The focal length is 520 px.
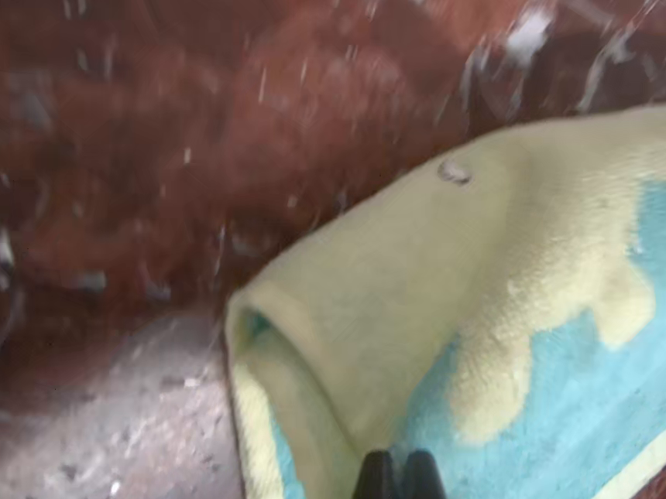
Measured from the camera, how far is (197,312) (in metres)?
0.132

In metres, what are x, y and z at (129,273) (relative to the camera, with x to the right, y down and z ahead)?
(-0.043, 0.004, 0.122)

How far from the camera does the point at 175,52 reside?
116mm

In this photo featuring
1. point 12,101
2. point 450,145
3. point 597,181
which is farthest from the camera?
point 450,145

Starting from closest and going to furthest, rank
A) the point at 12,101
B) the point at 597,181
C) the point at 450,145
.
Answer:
the point at 12,101, the point at 597,181, the point at 450,145

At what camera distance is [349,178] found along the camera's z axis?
5.60 inches

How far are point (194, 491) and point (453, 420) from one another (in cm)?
7.1

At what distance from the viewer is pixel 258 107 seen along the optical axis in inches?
4.98

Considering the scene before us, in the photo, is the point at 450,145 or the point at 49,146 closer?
the point at 49,146

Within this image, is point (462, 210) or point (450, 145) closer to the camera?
point (462, 210)

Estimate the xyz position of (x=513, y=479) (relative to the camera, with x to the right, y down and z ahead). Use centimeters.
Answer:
(3.8, 4.4, 11.1)

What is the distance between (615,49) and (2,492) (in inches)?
8.66

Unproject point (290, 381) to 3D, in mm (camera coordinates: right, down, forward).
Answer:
(-8, 27, 125)

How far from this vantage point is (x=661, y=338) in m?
0.129

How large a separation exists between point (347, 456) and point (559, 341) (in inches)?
2.05

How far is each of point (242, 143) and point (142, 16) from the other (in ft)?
0.107

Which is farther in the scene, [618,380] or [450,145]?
[450,145]

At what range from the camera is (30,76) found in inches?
4.16

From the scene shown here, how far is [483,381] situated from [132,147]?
0.287 ft

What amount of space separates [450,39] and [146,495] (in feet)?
0.447

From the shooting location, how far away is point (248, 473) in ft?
0.480

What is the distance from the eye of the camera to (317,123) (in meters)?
0.134

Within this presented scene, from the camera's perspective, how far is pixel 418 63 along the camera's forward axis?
0.144 meters
